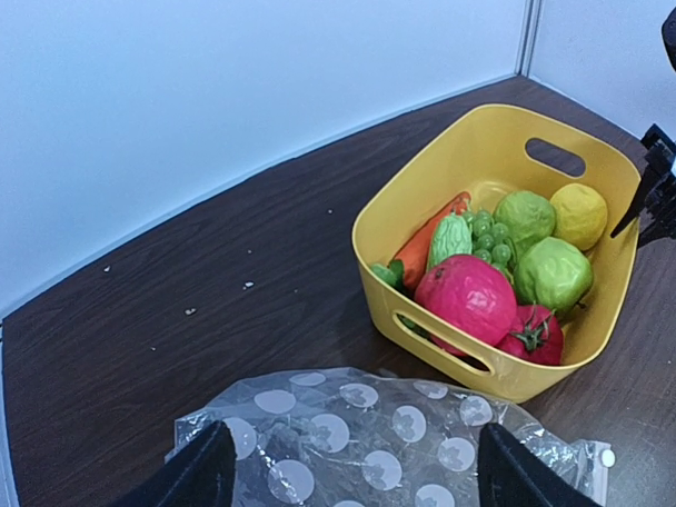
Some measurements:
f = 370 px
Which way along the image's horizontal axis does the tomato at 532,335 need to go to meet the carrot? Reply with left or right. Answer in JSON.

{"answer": "left"}

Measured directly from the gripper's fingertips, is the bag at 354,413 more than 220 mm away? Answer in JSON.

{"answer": false}

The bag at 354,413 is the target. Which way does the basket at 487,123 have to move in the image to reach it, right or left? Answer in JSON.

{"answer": "left"}

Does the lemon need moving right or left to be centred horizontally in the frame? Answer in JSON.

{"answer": "left"}

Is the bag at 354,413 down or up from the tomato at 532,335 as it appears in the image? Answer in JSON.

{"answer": "down"}

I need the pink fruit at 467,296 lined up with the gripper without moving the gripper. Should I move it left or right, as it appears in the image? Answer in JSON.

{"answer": "left"}

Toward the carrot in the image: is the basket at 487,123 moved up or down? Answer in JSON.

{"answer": "down"}

